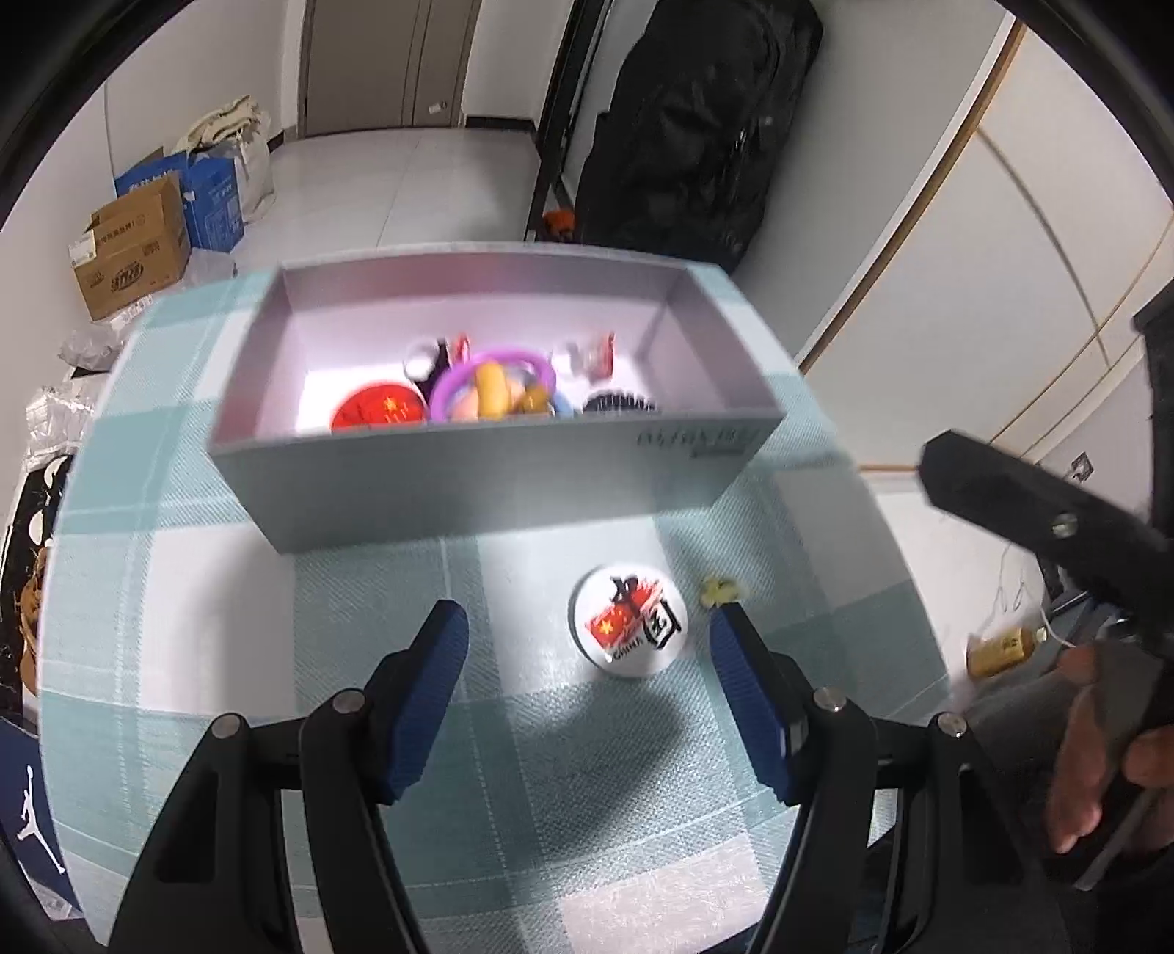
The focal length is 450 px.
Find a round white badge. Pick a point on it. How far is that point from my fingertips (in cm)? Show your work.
Where the fingertips would meet: at (585, 617), depth ≈ 13.1 cm
Round white badge: at (629, 617), depth ≈ 15.3 cm
Forward = object depth - fingertip depth = 15.3 - 13.1 = 2.2 cm
Right of the fingertips ≈ 1.5 cm
Down from the fingertips ≈ 0.6 cm
Distance = √(forward² + right² + down²) = √(2.2² + 1.5² + 0.6²) = 2.7 cm
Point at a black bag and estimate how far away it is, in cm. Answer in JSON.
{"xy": [690, 137], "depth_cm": 32.4}
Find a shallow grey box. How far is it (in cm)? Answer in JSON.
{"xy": [332, 329], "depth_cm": 16.7}
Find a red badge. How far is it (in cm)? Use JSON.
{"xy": [381, 405], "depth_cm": 17.4}
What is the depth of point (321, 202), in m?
1.03
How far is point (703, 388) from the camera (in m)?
0.19
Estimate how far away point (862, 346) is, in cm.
42.1
